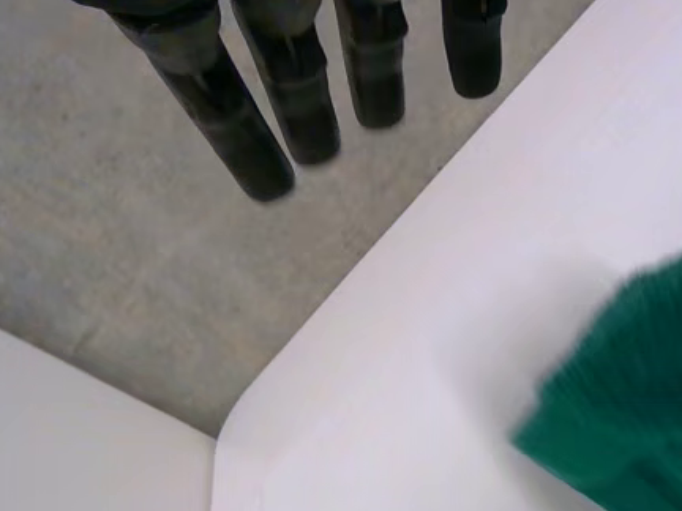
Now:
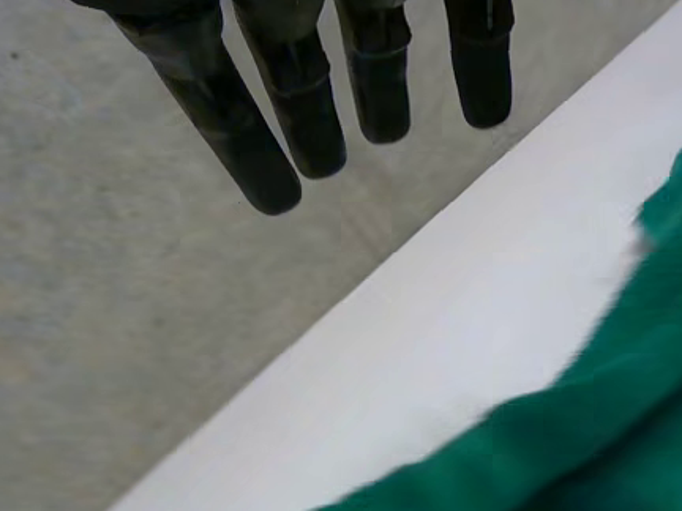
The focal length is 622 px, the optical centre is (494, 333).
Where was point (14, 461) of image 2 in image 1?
[264, 221]
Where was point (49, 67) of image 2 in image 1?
out of view
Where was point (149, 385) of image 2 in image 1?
[372, 142]
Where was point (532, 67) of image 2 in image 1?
out of view
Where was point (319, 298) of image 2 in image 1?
[537, 36]
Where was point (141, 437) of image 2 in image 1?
[370, 199]
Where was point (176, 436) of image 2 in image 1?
[402, 197]
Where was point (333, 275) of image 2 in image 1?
[552, 5]
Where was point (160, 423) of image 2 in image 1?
[386, 184]
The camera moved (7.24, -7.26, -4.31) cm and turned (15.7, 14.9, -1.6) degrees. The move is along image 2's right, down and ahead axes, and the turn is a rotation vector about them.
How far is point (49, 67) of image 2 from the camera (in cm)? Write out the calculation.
Match in image 1: out of view, so can't triangulate
Estimated depth ≈ 47.1 cm
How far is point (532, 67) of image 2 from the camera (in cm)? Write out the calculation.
Match in image 1: out of view, so can't triangulate
Estimated depth ≈ 70.6 cm
